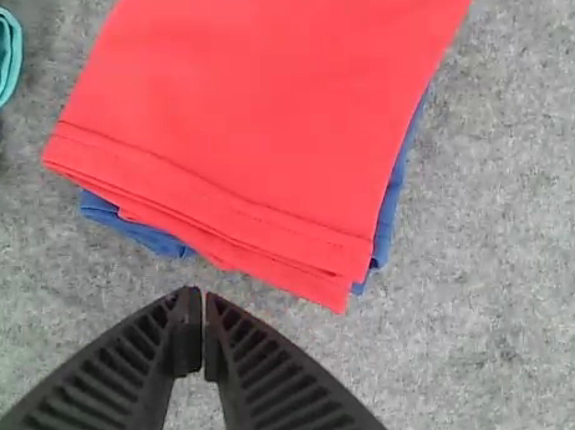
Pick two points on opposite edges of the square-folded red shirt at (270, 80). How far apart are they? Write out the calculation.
Physical size: about 13.0 cm
Endpoints: (108, 16), (404, 134)
Size in the image = sqrt((404 - 108)^2 + (134 - 16)^2) = 319 px
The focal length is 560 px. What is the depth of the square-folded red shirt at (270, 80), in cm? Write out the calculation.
Distance = focal length * physical size / size in the image = 560 * 13.0 / 319 = 22.8 cm
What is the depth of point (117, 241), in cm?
27.2
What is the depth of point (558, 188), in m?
0.316
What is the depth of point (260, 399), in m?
0.098
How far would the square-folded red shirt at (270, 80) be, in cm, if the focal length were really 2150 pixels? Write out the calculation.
Distance = focal length * physical size / size in the image = 2150 * 13.0 / 319 = 87.6 cm
